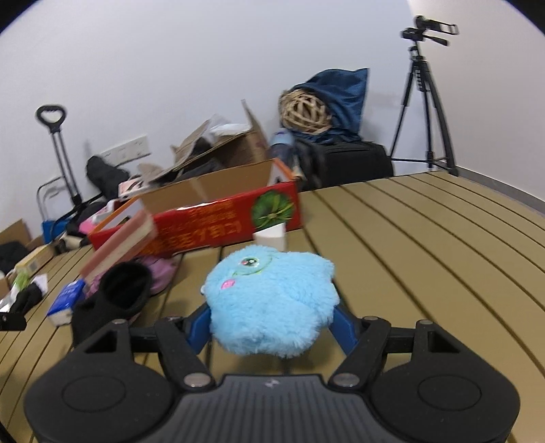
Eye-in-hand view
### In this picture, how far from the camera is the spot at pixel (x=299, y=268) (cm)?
about 13.7 cm

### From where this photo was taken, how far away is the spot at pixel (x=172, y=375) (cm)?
about 5.8 cm

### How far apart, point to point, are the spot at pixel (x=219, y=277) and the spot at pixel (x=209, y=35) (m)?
about 1.125 m

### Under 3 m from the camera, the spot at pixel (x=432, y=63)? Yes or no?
yes

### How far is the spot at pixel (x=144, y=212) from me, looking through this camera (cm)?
about 24.8 cm

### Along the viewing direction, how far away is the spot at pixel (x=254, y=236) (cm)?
about 32.5 cm

